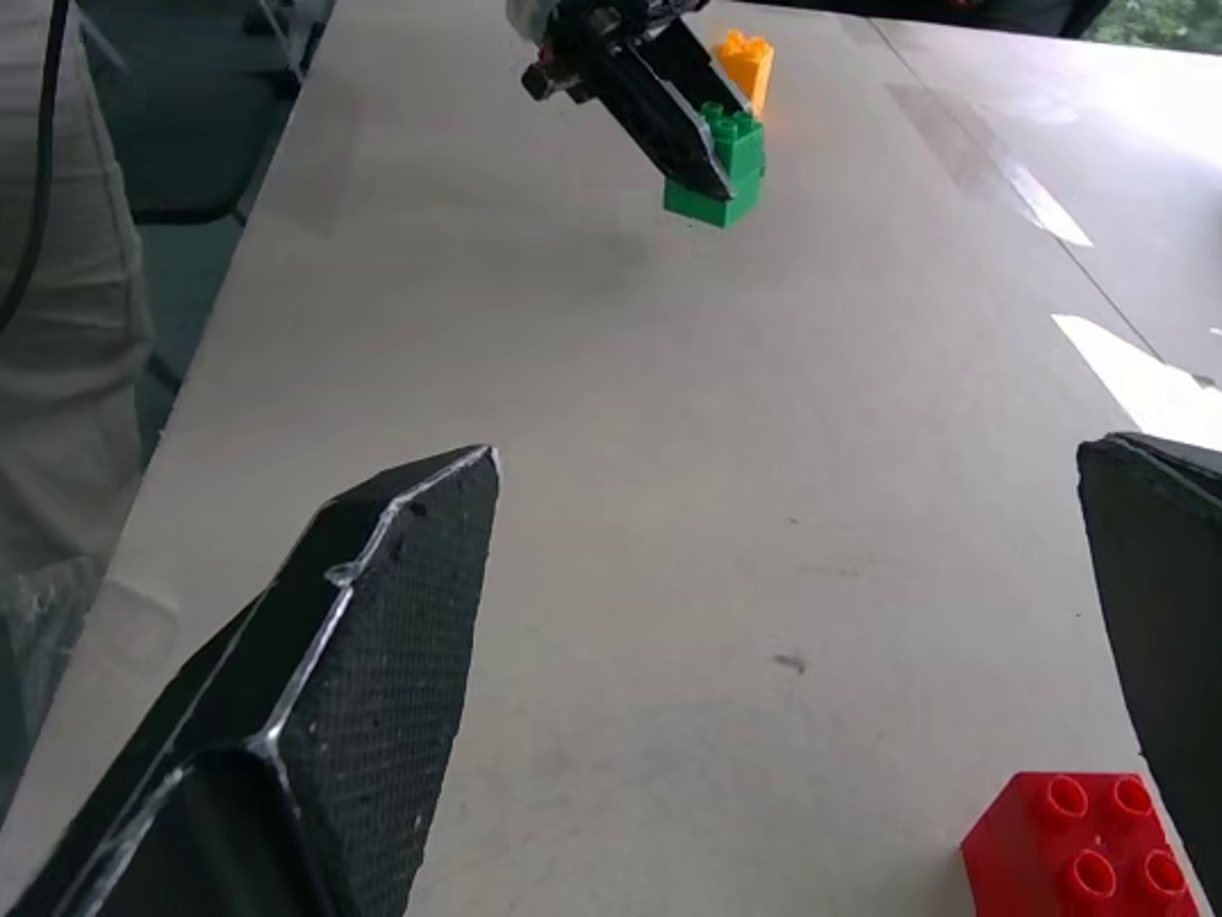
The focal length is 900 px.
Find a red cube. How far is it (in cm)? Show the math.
Pixel: (1070, 843)
Edge pixels: (963, 845), (1168, 845)
Apparent span = 1168 − 963 = 205 px
Physical span ≈ 4.5 cm
Depth = focal length × physical span ÷ apparent span = 900 × 4.5 ÷ 205 = 19.8 cm
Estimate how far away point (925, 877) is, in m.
0.206
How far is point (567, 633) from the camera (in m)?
0.241
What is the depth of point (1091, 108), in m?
0.659
